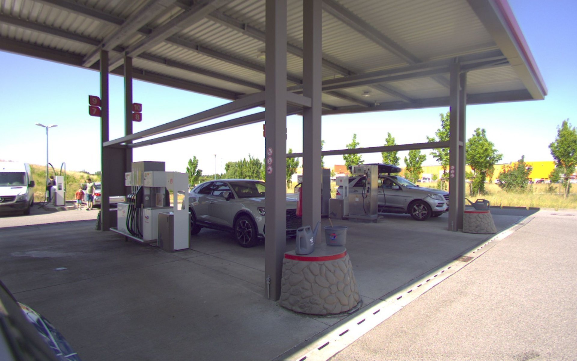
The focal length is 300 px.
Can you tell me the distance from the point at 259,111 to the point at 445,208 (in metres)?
8.69

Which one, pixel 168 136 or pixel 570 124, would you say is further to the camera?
pixel 570 124

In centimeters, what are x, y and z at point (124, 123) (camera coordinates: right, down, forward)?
(-525, -177, 985)

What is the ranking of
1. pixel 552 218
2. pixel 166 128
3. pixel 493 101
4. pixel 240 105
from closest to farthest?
pixel 240 105 < pixel 166 128 < pixel 552 218 < pixel 493 101

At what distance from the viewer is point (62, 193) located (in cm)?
1684

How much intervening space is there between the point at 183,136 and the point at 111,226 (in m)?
5.10

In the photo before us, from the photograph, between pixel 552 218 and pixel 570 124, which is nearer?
pixel 552 218

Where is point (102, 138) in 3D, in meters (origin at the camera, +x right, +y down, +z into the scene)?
(-5.65, -1.25, 9.33)

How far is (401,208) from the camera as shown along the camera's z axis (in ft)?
37.8

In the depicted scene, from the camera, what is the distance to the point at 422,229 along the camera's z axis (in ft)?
29.5

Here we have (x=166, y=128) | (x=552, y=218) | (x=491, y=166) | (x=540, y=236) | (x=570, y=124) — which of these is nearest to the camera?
(x=166, y=128)

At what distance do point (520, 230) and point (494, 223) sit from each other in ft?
4.42

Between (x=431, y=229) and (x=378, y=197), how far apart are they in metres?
3.09

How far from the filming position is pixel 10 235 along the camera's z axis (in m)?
9.15

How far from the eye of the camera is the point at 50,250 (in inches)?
269

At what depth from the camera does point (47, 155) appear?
67.7 feet

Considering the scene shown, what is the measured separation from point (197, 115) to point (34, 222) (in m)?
11.9

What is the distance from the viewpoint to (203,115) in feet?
15.8

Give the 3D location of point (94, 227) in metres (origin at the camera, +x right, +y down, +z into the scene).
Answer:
(-6.09, 1.51, 9.65)

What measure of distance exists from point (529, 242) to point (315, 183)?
20.0 feet

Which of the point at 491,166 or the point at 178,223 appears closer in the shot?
the point at 178,223

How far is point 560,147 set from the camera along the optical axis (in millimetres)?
22383

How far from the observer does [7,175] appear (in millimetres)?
15375
